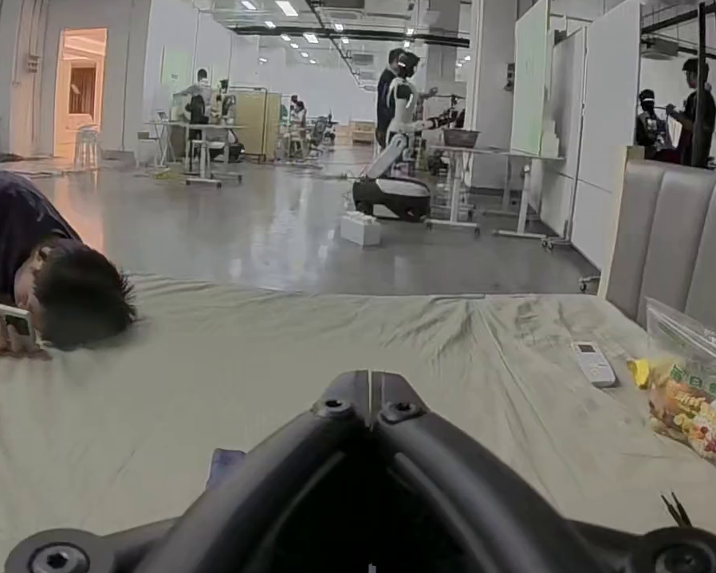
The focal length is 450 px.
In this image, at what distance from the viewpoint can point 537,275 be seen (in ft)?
9.214

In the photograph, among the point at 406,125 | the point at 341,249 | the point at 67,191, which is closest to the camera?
the point at 341,249

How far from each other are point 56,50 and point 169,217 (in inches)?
199.85

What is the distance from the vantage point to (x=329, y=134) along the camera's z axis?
672.9 centimetres

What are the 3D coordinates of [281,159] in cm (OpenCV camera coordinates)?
(-121.9, -195.0, 680.4)

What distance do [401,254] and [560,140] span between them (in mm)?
1798

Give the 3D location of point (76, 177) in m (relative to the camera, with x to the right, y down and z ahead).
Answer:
(-3.746, -1.258, 5.149)

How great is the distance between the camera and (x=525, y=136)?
379.5 centimetres

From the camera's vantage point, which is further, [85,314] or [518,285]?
[518,285]

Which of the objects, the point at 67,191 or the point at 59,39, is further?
the point at 59,39

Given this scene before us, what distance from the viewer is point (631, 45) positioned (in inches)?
81.05

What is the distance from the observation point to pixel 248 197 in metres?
4.812

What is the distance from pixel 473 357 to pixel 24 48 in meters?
8.224

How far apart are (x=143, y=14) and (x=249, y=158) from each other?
2968 millimetres

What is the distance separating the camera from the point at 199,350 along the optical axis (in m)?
0.752

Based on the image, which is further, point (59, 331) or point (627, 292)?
point (627, 292)

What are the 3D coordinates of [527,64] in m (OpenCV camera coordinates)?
(1.648, -2.078, 3.761)

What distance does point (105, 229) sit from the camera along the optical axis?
3.295 metres

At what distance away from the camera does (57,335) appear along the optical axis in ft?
2.275

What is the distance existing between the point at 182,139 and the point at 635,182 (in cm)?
659.9

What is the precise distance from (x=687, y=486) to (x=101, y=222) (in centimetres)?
405.2

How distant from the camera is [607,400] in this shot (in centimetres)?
63.4

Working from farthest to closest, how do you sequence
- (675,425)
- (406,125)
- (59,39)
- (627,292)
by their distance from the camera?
1. (59,39)
2. (406,125)
3. (627,292)
4. (675,425)
